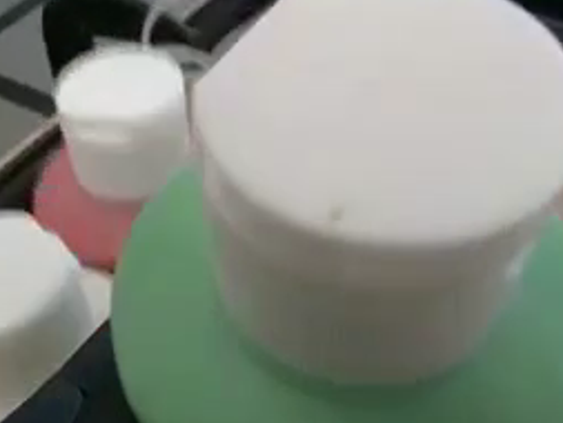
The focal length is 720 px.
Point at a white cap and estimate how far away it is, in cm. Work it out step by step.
Location: (394, 107)
Edges: (208, 74), (524, 253)
Apparent size = sqrt((524 - 208)**2 + (253 - 74)**2) = 363 px
True size ~ 2.7 cm
Depth = focal length * true size / apparent size = 720 * 2.7 / 363 = 5.4 cm
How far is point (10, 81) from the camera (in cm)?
187.9
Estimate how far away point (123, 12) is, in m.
0.414
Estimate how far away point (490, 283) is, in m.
0.055
